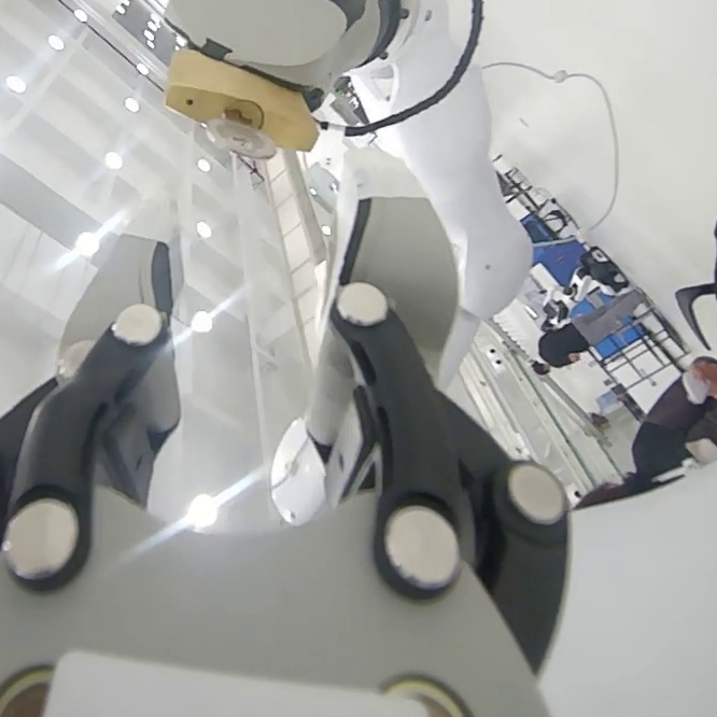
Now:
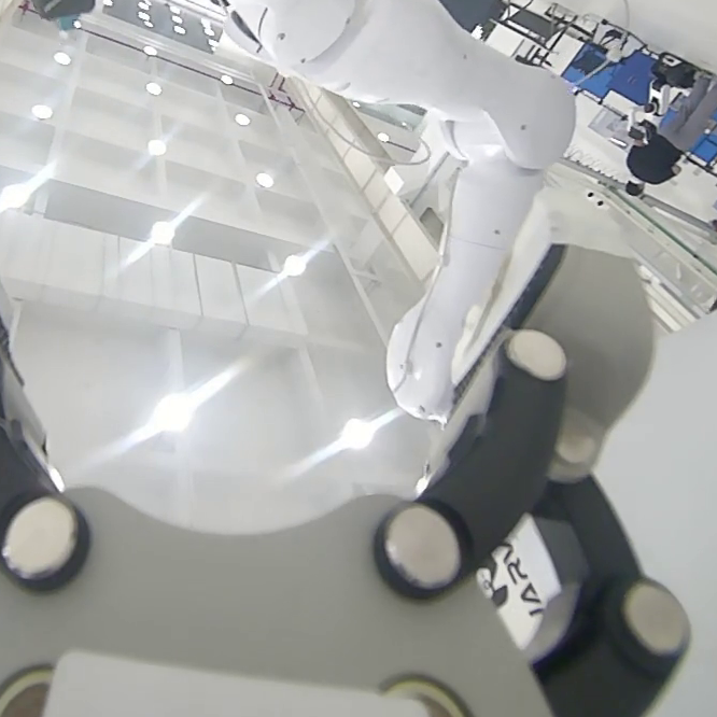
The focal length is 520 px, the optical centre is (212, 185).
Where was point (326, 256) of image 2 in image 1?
[235, 323]
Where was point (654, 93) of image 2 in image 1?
[575, 279]
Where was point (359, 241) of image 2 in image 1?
[270, 320]
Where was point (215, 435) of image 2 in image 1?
hidden
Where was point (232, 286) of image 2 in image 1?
hidden
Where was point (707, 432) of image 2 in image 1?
[568, 616]
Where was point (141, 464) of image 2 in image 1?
out of view
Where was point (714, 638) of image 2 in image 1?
out of view
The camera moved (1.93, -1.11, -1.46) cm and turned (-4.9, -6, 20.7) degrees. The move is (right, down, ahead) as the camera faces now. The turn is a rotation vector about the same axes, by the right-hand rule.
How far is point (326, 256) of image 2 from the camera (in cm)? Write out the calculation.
In image 1: (235, 323)
Lens distortion: small
With the camera's turn undone = (235, 323) rotated by (4.9, 6, -20.7) degrees = (327, 252)
Shift in y = 252 - 256 = -4 px, too small to triangulate
Depth by eye ≈ 500.3 cm
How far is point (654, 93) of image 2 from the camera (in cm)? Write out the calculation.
In image 1: (575, 279)
Lens distortion: too large to triangulate
Depth by eye ≈ 388.1 cm
